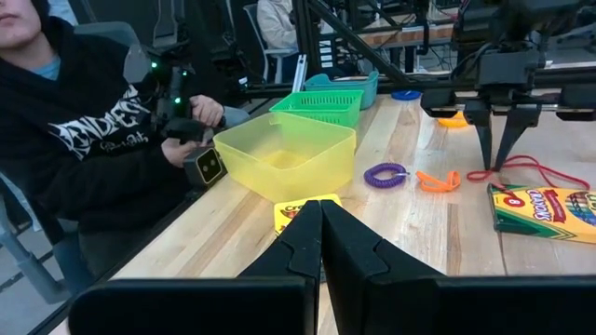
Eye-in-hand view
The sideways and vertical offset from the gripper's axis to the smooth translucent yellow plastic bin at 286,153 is 28 mm to the left and 102 mm down.
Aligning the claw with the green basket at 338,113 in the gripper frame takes 58 mm to the right and 36 mm down.
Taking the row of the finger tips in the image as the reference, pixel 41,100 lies above it.
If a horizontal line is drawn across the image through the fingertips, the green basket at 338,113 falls above it.
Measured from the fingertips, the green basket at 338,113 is 407 mm away.
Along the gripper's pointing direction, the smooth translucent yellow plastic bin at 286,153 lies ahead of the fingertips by 389 mm.
